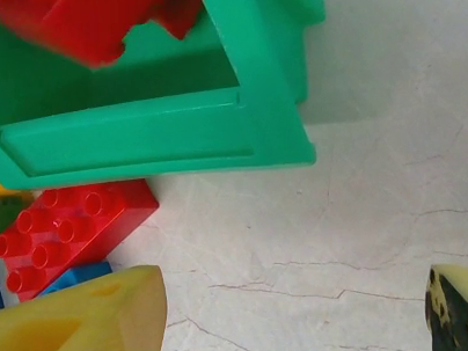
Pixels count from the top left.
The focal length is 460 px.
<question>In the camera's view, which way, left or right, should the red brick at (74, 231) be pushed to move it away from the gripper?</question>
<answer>Left.</answer>
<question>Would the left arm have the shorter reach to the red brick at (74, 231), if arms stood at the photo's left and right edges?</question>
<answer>Yes.</answer>
